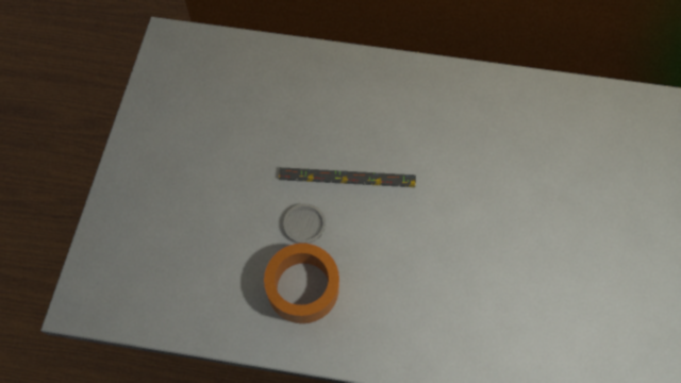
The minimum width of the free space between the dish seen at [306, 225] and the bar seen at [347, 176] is 4cm.
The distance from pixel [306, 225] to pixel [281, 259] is 9cm.
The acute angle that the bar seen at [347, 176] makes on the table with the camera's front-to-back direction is 88°.
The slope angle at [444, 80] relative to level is 0°.
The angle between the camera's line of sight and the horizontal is 65°.
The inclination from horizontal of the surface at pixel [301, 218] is 0°.
